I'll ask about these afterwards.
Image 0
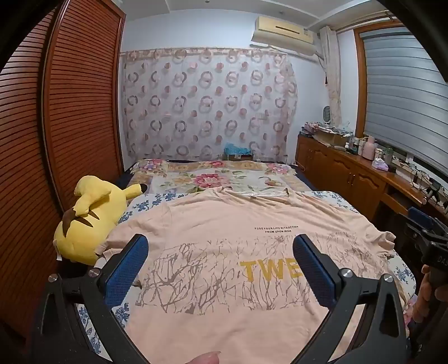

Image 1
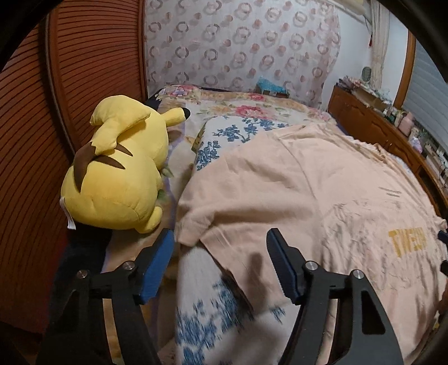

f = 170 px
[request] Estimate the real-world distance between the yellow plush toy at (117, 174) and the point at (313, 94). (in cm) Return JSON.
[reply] {"estimate_cm": 218.1}
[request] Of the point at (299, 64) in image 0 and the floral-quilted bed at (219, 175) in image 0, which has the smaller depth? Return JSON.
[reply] {"estimate": "floral-quilted bed at (219, 175) in image 0"}
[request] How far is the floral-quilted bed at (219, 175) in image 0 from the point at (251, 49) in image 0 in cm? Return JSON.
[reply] {"estimate_cm": 164.7}
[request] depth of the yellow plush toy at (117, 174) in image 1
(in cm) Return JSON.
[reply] {"estimate_cm": 29.0}
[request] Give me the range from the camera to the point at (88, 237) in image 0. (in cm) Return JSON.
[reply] {"estimate_cm": 39.9}
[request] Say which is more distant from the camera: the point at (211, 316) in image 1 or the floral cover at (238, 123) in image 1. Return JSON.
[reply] {"estimate": "floral cover at (238, 123) in image 1"}
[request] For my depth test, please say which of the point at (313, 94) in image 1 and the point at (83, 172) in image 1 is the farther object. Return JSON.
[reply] {"estimate": "point at (313, 94) in image 1"}
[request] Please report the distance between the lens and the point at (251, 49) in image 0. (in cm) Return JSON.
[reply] {"estimate_cm": 155.6}
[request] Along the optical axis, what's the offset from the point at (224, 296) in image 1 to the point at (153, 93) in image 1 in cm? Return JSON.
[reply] {"estimate_cm": 159.6}
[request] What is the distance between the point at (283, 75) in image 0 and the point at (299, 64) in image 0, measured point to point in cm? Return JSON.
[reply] {"estimate_cm": 31.4}
